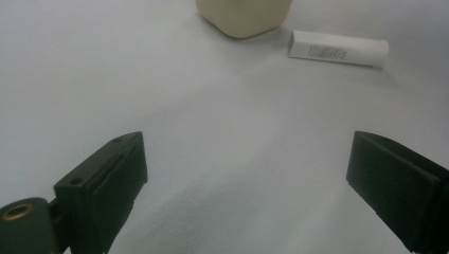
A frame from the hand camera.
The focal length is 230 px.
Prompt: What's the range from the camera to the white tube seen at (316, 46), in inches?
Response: Close to 8.3 in.

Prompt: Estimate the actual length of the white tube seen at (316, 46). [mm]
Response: 91 mm or so.

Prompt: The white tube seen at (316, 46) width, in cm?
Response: Roughly 2.3 cm.

